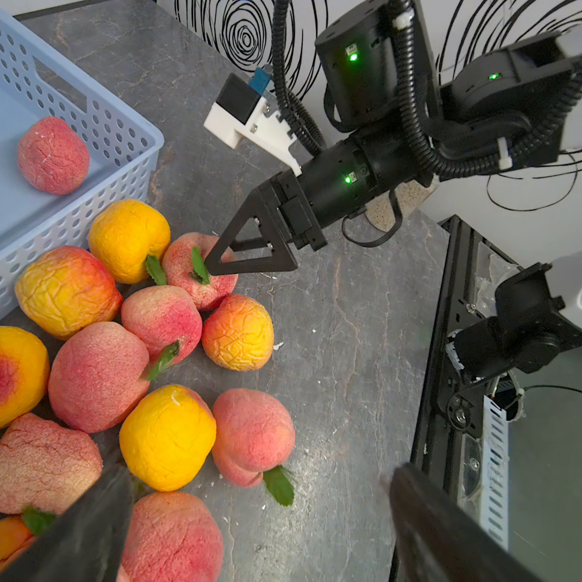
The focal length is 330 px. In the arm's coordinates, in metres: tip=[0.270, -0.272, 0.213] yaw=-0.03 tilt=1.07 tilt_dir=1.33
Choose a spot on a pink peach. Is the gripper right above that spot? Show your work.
Pink peach: at (173, 534)
Spot straight below the gripper: (175, 499)
Error right in the image ≈ -0.001 m
Error up in the image ≈ -0.018 m
Image right, in the arm's axes = (cos(yaw), sin(yaw)) = (cos(-0.03), sin(-0.03)) = (1.000, -0.030)
Image up, in the arm's axes = (-sin(yaw), cos(yaw)) = (0.030, 1.000)
Move = error right × image right + error up × image up = -0.001 × (1.000, -0.030) + (-0.018) × (0.030, 1.000) = (-0.002, -0.018) m
New position = tip + move = (0.270, -0.272) + (-0.002, -0.018) = (0.268, -0.290) m
Distance to move = √((-0.002)² + (-0.018)²) = 0.018 m
Lined up (within 0.02 m)? 0.018 < 0.02, so yes
